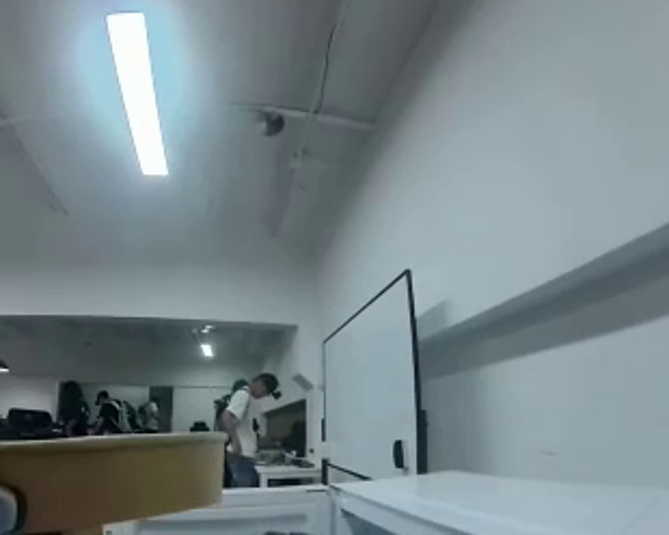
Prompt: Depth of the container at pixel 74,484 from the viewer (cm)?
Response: approximately 10.1 cm

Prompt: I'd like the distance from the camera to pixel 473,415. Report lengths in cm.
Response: approximately 128.2 cm

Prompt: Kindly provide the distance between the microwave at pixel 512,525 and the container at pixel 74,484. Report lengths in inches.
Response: approximately 13.6 in

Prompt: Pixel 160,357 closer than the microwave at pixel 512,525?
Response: no

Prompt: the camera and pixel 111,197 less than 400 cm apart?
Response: yes

